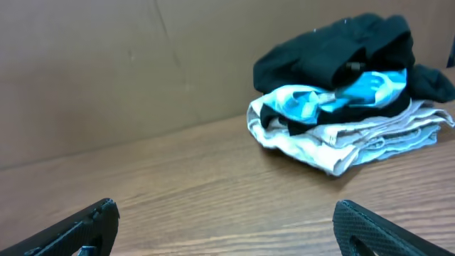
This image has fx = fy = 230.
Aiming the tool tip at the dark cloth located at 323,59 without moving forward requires 13.4 cm to the right and 2.4 cm up.
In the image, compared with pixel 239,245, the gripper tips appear higher.
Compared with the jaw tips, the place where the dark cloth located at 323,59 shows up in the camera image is higher.
